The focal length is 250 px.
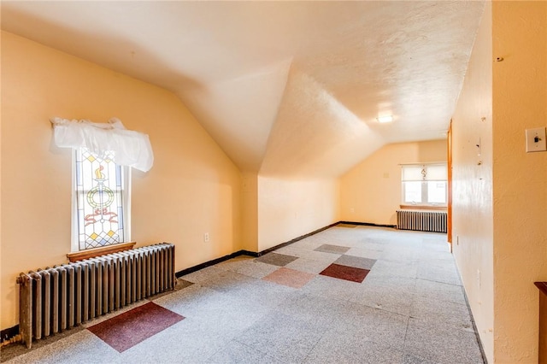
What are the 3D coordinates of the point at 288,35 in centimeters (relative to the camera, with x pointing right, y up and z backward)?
(12, 118, -198)

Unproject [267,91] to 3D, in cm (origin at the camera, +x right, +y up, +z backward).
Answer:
(-6, 100, -273)

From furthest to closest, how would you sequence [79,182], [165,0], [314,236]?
[314,236] > [79,182] > [165,0]

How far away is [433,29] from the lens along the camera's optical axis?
1.91 meters

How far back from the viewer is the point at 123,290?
2455 millimetres

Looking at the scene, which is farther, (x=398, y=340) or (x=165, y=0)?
(x=398, y=340)

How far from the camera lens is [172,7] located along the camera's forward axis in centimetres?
165

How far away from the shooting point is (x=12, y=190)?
1973 millimetres

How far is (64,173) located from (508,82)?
11.1 ft

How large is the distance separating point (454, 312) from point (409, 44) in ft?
8.26

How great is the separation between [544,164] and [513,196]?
210 millimetres

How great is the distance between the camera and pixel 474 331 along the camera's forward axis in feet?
6.68

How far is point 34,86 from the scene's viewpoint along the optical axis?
2098mm

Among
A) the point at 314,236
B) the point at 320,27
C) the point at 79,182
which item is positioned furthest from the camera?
the point at 314,236

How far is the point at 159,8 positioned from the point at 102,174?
1759 millimetres

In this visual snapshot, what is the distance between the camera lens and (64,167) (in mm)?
2264

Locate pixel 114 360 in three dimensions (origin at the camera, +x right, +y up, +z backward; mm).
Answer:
(-1115, -1253, -1727)

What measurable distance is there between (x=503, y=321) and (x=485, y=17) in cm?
187

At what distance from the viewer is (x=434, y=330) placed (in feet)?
6.80

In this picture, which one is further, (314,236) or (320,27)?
(314,236)

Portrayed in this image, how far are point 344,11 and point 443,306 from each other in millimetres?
2840

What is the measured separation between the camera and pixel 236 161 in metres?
4.04

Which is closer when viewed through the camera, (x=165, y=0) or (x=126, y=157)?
(x=165, y=0)
